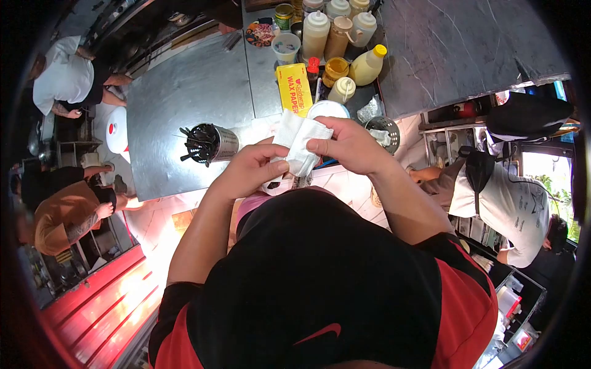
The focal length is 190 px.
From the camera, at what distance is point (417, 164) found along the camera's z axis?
143.1 cm

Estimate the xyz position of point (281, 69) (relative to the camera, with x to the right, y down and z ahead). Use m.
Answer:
(-0.075, -0.372, 0.488)

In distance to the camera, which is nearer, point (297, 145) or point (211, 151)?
point (297, 145)

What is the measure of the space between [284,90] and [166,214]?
4.901 ft

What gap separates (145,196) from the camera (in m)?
0.606

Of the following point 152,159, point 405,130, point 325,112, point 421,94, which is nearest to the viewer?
point 421,94

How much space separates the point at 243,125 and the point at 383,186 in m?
0.517

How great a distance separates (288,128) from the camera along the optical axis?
0.339 metres

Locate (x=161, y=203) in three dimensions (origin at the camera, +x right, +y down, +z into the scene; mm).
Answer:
(-1237, 114, 1263)

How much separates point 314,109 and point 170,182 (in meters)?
0.614

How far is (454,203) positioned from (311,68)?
2.802 feet

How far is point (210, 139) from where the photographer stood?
49.4 cm

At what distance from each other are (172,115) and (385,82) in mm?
787

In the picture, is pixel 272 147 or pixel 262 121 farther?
pixel 262 121

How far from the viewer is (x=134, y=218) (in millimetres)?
1149

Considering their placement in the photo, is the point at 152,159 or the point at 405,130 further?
the point at 405,130

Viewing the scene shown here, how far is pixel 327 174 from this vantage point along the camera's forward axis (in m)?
1.451

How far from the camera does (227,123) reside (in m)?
0.608

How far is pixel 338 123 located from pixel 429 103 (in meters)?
0.280

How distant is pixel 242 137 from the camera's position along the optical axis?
635mm

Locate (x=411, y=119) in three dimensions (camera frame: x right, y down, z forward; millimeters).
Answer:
(875, -590, 1314)

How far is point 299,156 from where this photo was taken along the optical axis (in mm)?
312

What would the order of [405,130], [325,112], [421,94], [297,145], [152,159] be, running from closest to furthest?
[297,145]
[421,94]
[325,112]
[152,159]
[405,130]
